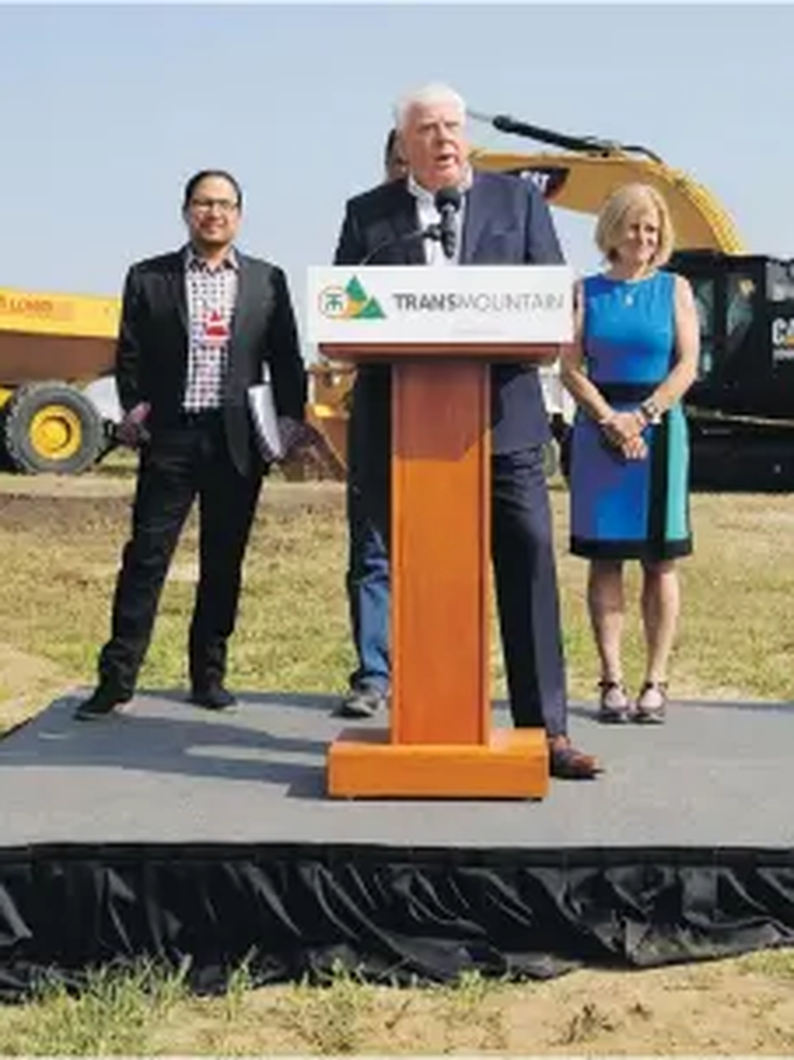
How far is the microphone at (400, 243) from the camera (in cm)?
408.6
